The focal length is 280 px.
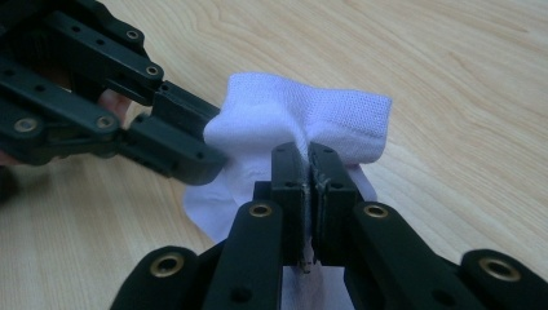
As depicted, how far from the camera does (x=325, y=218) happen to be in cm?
7.6

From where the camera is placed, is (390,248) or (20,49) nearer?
(390,248)

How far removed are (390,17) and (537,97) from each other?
131 millimetres

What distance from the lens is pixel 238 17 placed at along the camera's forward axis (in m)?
0.29

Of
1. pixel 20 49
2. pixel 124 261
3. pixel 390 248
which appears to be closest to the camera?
pixel 390 248

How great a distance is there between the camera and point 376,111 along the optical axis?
0.10 meters

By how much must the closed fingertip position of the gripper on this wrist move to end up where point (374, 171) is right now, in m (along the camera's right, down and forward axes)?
(0.055, 0.004, 0.066)

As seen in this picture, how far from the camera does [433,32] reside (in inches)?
9.35

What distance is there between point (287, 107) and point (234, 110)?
1.8 cm

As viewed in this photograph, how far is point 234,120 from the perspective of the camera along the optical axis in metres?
0.10

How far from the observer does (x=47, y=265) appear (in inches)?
6.89

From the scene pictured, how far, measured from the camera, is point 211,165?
102 mm

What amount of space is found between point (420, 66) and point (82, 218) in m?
0.27

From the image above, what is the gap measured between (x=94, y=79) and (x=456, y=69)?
0.786 ft

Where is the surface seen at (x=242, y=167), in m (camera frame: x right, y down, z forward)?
(-0.012, 0.005, 0.109)

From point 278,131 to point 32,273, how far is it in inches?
7.43

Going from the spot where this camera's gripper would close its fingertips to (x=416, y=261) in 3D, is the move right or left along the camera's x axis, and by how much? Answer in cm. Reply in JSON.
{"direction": "right", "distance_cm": 1.9}

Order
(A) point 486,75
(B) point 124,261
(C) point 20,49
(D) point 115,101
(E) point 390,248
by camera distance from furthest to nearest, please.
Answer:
(A) point 486,75 > (B) point 124,261 > (D) point 115,101 > (C) point 20,49 > (E) point 390,248

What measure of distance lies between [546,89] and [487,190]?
0.312 feet

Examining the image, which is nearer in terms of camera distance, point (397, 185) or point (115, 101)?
point (115, 101)

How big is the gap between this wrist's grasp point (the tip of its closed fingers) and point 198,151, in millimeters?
40

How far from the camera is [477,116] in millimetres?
188

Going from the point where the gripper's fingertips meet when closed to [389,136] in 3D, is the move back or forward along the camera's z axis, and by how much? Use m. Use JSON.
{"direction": "forward", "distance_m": 0.078}

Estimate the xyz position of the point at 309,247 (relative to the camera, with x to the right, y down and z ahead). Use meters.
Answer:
(0.011, 0.028, 0.086)

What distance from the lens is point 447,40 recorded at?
23.1cm

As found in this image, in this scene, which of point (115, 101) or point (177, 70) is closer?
point (115, 101)

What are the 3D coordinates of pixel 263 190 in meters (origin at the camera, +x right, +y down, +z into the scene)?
(-0.003, 0.011, 0.087)
